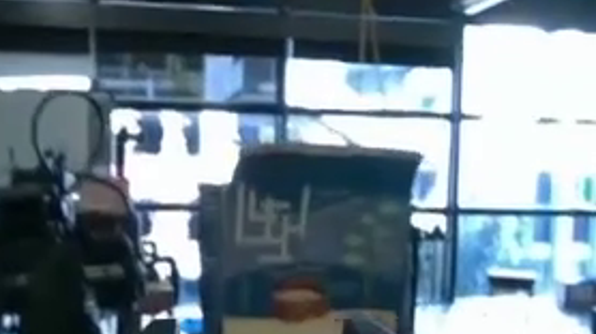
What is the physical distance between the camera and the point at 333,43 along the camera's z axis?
189.10 inches

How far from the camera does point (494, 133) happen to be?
4.896m

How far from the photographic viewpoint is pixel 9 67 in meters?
4.354

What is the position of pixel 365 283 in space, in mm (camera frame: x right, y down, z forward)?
(69, 123, 735)

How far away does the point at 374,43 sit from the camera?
485.8 centimetres

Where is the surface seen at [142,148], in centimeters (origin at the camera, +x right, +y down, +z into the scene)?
(-96.9, -11.2, 427.9)

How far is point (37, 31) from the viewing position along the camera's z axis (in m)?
4.406

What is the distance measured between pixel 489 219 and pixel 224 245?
4.365m

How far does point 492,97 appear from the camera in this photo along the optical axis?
4.914 metres

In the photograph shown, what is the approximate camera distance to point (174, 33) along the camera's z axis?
458.1 centimetres

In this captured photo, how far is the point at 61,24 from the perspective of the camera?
4.437m

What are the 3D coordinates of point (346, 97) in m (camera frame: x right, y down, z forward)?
(0.304, -0.453, 4.798)

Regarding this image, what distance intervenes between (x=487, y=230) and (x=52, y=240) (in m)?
4.497

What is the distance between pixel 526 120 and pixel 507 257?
3.039ft

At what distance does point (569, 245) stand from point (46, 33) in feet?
12.166

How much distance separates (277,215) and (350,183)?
8.4cm

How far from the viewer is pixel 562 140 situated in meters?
4.935
